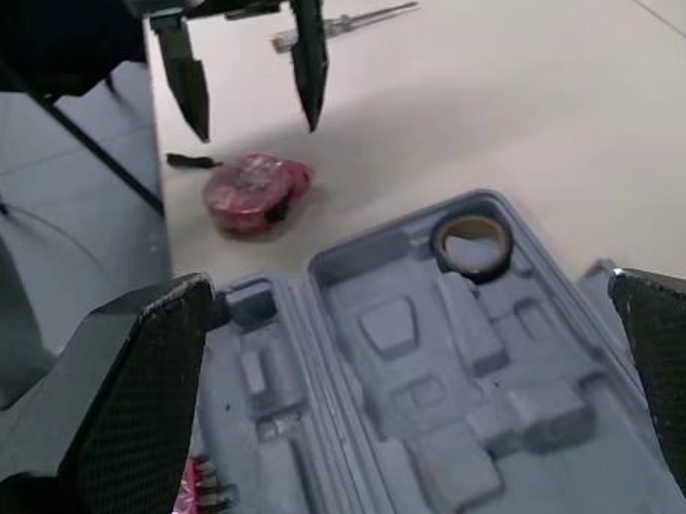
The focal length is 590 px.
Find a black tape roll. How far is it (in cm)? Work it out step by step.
Pixel: (466, 226)
Opposite edges: (433, 248), (511, 248)
Apparent span = 511 - 433 = 78 px
Real span ≈ 4.2 cm
Distance from the camera = focal length * real span / apparent span = 590 * 4.2 / 78 = 31.8 cm
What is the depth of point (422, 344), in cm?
29.6
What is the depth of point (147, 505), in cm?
7.1
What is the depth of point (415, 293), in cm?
31.7
